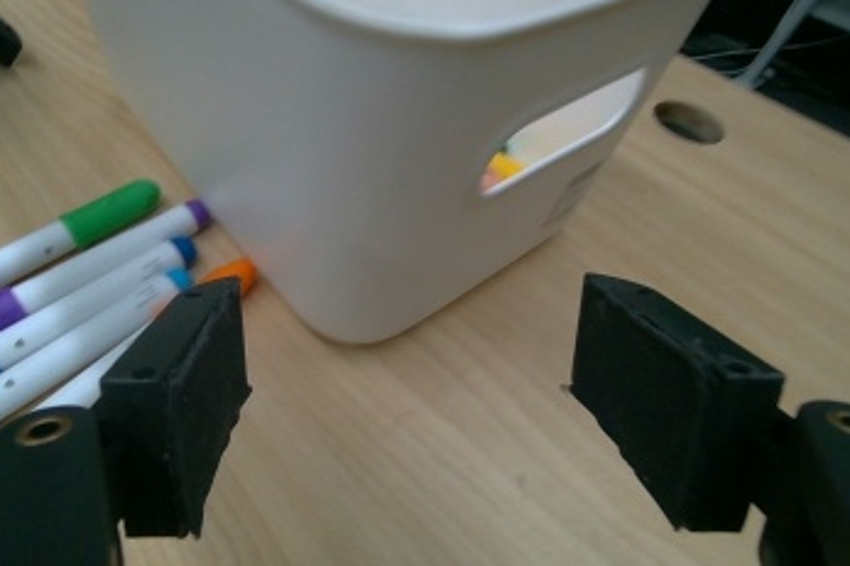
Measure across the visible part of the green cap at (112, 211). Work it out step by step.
Actual span ~ 4.3 cm
Opposite edges: (71, 232), (157, 189)
Span in pixels = sqrt((157 - 71)**2 + (232 - 189)**2) = 96 px
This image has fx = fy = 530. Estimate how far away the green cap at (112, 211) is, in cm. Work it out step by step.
Depth = focal length * actual span / span in pixels = 530 * 4.3 / 96 = 23.7 cm
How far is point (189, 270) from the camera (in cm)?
24.7
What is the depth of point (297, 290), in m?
0.213
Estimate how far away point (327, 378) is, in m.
0.222
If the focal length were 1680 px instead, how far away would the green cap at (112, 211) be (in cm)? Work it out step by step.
Depth = focal length * actual span / span in pixels = 1680 * 4.3 / 96 = 75.2 cm
